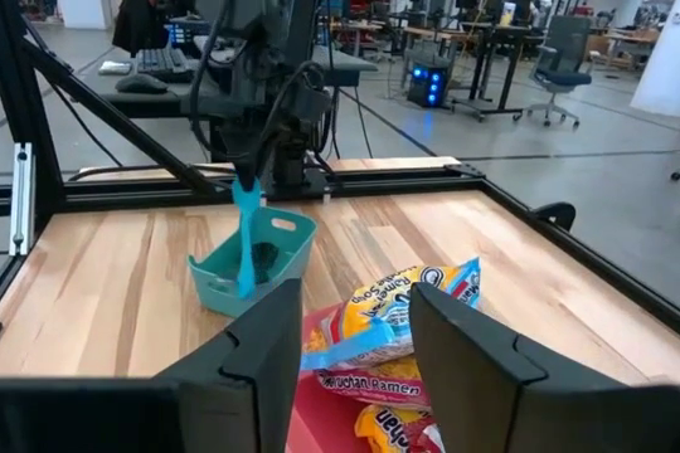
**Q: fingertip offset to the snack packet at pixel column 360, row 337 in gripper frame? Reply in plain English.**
The fingertips will meet the snack packet at pixel column 360, row 337 after a gripper-frame move of 1.6 centimetres to the right, 10.9 centimetres down and 13.6 centimetres forward.

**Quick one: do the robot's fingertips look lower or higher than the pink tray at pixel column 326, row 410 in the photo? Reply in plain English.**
The robot's fingertips are higher in the photo.

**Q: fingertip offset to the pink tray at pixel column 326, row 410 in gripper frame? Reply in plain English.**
The arm brings its fingertips to the pink tray at pixel column 326, row 410 by translating the gripper 0.6 centimetres to the left, 20.6 centimetres down and 17.1 centimetres forward.

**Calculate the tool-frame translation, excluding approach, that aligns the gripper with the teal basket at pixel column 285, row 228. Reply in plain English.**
The in-plane displacement from the gripper axis to the teal basket at pixel column 285, row 228 amounts to 5.7 centimetres to the left and 12.9 centimetres down.

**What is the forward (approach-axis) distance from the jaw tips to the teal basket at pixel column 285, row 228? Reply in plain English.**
Ignoring sideways offset, the teal basket at pixel column 285, row 228 is ahead of the fingertips along the gripper's axis by 39.8 centimetres.

